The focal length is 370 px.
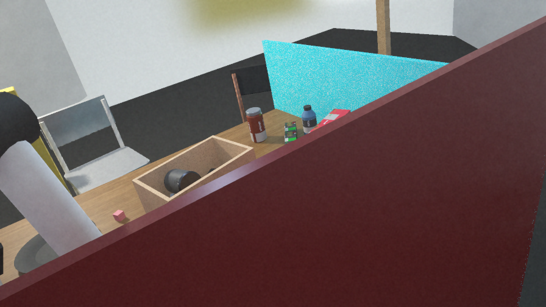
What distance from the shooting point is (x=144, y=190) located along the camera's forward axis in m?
1.025

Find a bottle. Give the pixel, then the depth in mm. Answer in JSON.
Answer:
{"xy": [308, 119], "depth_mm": 1438}

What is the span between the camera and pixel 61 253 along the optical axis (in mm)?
504

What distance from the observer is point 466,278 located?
2.695ft

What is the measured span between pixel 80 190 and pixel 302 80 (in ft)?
4.845

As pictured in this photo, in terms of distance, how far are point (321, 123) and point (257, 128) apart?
1.402ft

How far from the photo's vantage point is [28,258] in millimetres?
1100

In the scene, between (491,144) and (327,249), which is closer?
(327,249)

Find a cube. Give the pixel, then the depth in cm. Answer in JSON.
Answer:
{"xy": [119, 215], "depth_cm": 119.1}

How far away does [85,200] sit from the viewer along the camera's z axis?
1.358 m

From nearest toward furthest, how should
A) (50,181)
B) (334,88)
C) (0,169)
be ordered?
(0,169) < (50,181) < (334,88)

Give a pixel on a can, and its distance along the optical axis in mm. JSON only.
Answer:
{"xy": [180, 179], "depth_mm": 1034}

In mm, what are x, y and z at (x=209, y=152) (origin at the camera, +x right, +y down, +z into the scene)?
(-209, -3, 1228)

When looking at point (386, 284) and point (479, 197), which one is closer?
point (386, 284)

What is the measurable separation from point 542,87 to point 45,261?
1319 mm

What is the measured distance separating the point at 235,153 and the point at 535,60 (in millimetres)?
789

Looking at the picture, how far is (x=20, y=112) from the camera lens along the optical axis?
0.466 meters

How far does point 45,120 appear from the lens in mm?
2250

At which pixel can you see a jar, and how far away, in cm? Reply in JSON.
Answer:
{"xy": [256, 125], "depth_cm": 146.7}

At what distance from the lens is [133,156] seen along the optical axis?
95.90 inches

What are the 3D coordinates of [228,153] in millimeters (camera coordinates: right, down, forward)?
(-144, 1, 1200)
